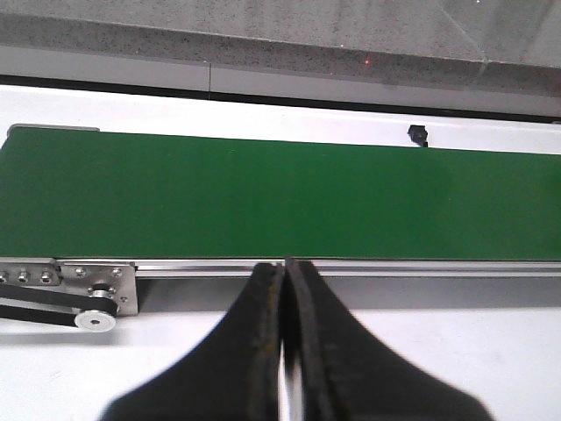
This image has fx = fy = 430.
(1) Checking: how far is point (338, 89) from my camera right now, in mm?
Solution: 619
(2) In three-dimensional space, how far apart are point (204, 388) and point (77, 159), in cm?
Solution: 36.4
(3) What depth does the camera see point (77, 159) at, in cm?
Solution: 38.0
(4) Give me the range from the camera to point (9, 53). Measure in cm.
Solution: 54.0
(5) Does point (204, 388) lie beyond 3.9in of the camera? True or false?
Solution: False
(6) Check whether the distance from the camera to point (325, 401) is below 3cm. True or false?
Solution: False
